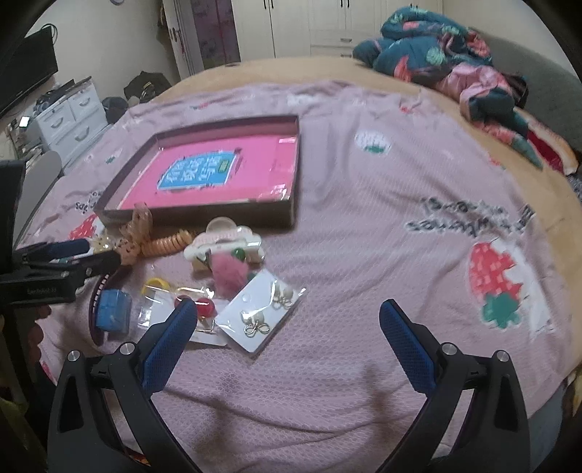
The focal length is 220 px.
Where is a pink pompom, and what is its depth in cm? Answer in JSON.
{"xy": [229, 271], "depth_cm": 17.9}
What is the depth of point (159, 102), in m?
0.743
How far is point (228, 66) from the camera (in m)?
1.165
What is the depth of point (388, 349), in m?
0.146
